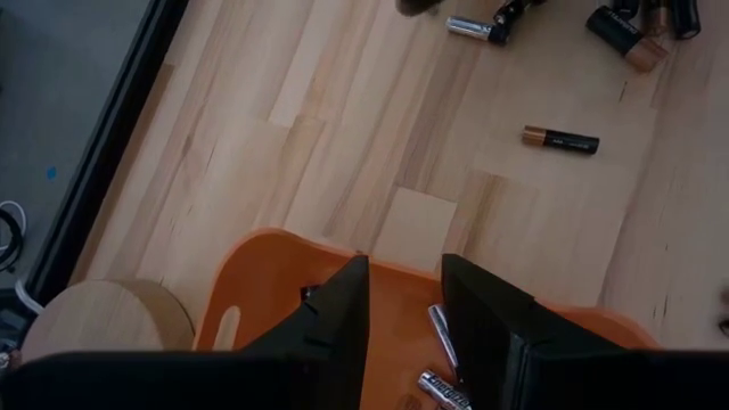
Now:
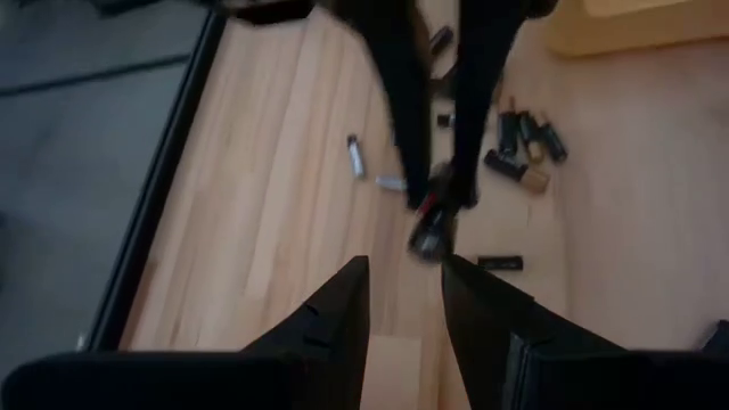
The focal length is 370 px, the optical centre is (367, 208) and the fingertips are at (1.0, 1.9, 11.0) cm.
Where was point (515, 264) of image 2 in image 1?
[587, 146]
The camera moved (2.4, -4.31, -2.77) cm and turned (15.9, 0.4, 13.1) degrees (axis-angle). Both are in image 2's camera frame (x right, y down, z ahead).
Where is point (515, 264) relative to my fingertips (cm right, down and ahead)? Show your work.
In image 1: (587, 146)
Lens distortion: small
With the camera's turn undone = (587, 146) rotated by (-15.9, -0.4, -13.1) degrees = (570, 202)
Parallax in y = 202 - 264 = -62 px
Pixels from centre = 202 - 208 = -6 px
Depth = (focal length * move down - pixels from centre * move ahead) / parallax = (370 * (-4.31) - (-6) * (-2.77)) / (-62) = (-1594.7 - 16.62) / (-62) = -1611.32 / (-62) = 26.0 cm
Right of the camera = (x - centre x) * depth / focal length = (515 - 367) * 26.0 / 370 = 10.4 cm
Down from the camera = (y - centre y) * depth / focal length = (264 - 208) * 26.0 / 370 = 3.9 cm
From the fingertips = (right, down, depth) - fingertips = (10.4, 3.9, 26.0) - (1.0, 1.9, 11.0) = (9.4, 2.0, 15.0) cm
Between the fingers? no
